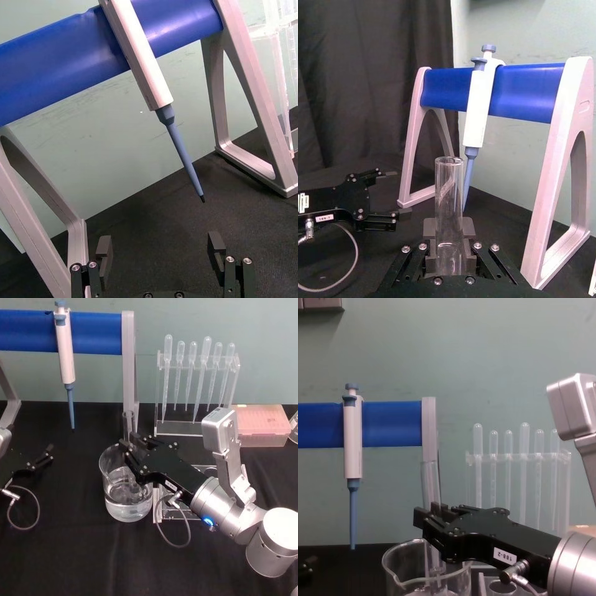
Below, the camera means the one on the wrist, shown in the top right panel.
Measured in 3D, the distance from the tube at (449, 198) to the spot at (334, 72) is sixty-seven centimetres.
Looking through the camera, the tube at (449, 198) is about fourteen centimetres away.
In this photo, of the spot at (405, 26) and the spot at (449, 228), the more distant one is the spot at (405, 26).
